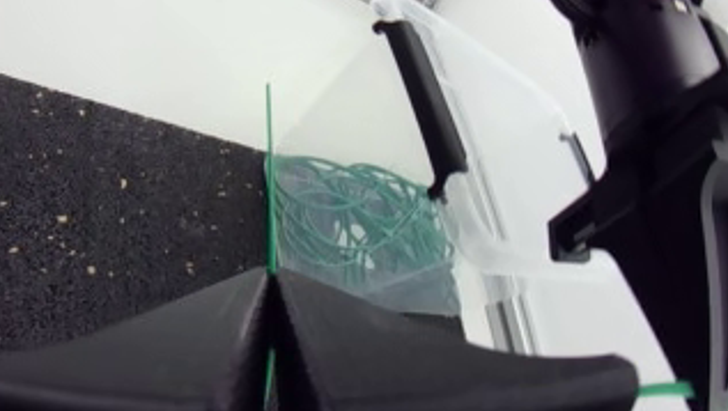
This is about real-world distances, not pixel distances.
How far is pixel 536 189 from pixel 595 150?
139mm

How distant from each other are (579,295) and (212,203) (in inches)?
17.30

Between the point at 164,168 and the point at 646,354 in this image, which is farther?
the point at 646,354

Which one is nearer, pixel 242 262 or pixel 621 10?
pixel 621 10

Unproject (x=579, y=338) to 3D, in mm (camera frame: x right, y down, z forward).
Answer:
(258, 161, 570)

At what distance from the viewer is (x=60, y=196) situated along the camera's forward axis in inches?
11.06

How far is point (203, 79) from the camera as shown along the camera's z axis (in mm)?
433

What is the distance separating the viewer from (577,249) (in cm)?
22.3

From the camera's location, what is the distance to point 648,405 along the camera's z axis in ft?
1.616

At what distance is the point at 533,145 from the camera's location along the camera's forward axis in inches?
20.72

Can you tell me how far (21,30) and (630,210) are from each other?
390 millimetres

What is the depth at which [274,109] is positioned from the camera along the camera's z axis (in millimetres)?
485

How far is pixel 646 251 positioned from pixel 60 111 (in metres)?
0.338

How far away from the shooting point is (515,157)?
53.9 cm

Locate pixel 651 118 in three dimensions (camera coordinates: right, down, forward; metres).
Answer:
(0.093, -0.024, 0.147)

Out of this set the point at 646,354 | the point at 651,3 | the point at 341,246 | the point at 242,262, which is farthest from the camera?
the point at 646,354

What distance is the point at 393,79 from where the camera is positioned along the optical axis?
1.014 feet
